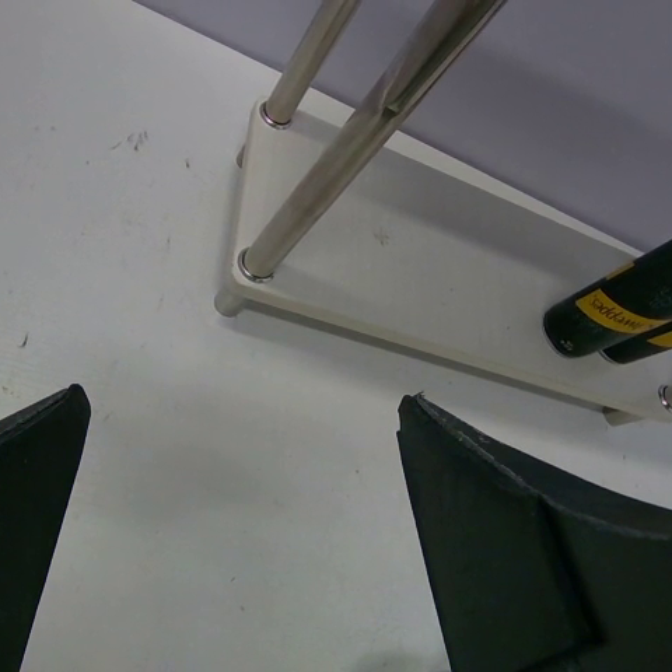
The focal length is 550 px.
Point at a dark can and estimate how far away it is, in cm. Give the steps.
Position in the image: (667, 283)
Opposite edges: (623, 267), (653, 328)
Apparent size = √((653 − 623)² + (328 − 267)²) = 68 px
Physical size ≈ 5.6 cm
Distance from the camera = focal length × physical size ÷ apparent size = 550 × 5.6 ÷ 68 = 45.3 cm
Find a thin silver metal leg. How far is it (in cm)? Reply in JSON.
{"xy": [450, 27], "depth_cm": 22.4}
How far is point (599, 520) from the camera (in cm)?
6.7
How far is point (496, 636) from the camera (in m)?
0.087
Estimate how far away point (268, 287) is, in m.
0.406
